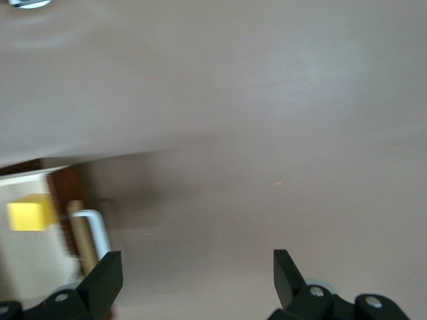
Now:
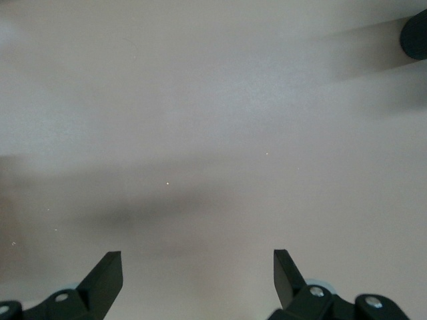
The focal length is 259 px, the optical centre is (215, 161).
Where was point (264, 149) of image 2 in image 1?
[392, 143]
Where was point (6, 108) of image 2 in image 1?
[94, 101]
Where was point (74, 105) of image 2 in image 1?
[171, 95]
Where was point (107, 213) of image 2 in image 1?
[204, 217]
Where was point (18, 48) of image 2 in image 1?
[108, 31]
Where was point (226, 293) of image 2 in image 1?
hidden
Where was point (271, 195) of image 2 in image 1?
[395, 196]
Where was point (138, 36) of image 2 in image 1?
[250, 12]
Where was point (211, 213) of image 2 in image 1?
[323, 216]
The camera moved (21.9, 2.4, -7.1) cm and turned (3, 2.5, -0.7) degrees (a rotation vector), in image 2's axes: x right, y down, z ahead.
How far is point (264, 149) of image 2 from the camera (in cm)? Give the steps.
In image 1: (392, 143)
Lens distortion: small
Corrected for the turn = (392, 143) rotated by (-3, -2.5, 0.7) degrees = (376, 159)
Shift in x = 376 − 264 = 112 px
Pixels from centre = 376 − 215 = 161 px
Depth = (focal length × move right − pixels from centre × move ahead) ÷ shift = (259 × 21.9 − 161 × (-7.1)) ÷ 112 = (5672.1 − (-1143.1)) ÷ 112 = 6815.2 ÷ 112 = 60.9 cm
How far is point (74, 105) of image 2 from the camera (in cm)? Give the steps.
In image 1: (171, 95)
Lens distortion: small
Corrected for the turn = (171, 95) rotated by (-3, -2.5, 0.7) degrees = (161, 108)
Shift in x = 161 − 74 = 87 px
Pixels from centre = 161 − 215 = -54 px
Depth = (focal length × move right − pixels from centre × move ahead) ÷ shift = (259 × 21.9 − (-54) × (-7.1)) ÷ 87 = (5672.1 − 383.4) ÷ 87 = 5288.7 ÷ 87 = 60.8 cm
